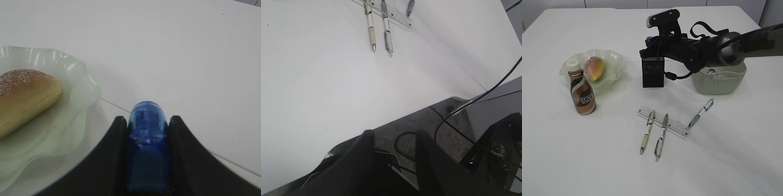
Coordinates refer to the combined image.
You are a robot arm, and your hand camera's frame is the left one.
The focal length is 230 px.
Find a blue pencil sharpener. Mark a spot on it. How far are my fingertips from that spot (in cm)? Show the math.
Where the fingertips would meet: at (146, 122), depth ~ 12.1 cm
Blue pencil sharpener: at (146, 147), depth ~ 9.5 cm
Forward = object depth - fingertip depth = 9.5 - 12.1 = -2.6 cm
Right of the fingertips ~ 0.0 cm
Down from the fingertips ~ 0.5 cm
Total distance = sqrt(forward**2 + right**2 + down**2) = sqrt((-2.6)**2 + 0.0**2 + 0.5**2) = 2.6 cm
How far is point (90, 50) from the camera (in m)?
0.457
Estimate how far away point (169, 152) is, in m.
0.100
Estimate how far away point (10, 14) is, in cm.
54.8
